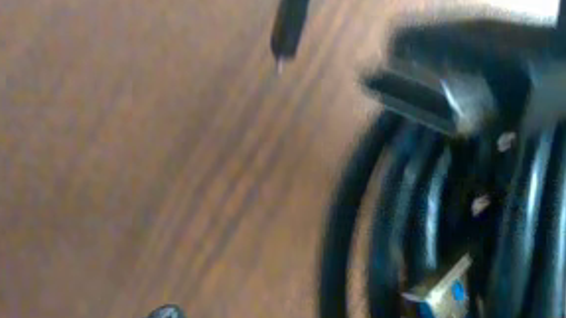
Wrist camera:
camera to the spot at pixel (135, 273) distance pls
about 0.322 meters
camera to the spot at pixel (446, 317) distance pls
about 0.094 meters
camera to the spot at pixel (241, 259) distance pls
about 0.325 meters
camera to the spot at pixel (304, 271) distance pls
about 0.325 meters
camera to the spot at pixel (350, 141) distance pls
about 0.342 meters
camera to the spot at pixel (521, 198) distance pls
about 0.092 meters
